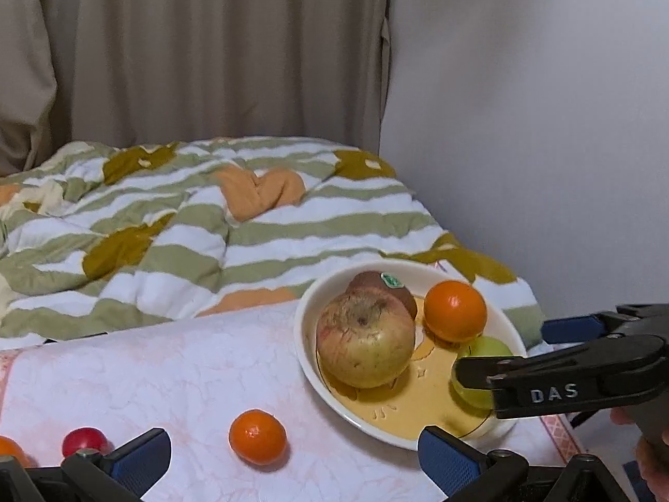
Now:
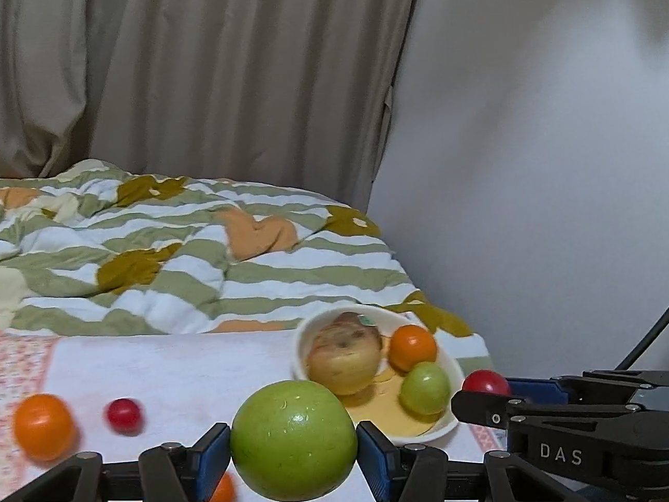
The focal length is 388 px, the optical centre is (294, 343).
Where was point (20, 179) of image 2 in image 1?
[4, 177]
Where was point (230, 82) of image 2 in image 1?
[209, 36]
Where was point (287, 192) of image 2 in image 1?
[289, 142]
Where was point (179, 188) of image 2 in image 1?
[170, 155]
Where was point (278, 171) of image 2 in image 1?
[277, 121]
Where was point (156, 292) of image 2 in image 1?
[146, 273]
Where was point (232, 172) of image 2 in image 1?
[227, 130]
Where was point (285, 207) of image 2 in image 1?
[288, 157]
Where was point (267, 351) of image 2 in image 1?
[266, 335]
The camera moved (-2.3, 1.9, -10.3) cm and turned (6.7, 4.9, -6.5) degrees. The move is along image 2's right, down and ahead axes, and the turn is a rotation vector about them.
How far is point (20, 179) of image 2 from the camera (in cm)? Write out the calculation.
Match in image 1: (4, 177)
Lens distortion: too large to triangulate
Estimated depth ~ 101.9 cm
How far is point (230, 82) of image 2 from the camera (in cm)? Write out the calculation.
Match in image 1: (209, 36)
Lens distortion: too large to triangulate
Estimated depth ~ 110.7 cm
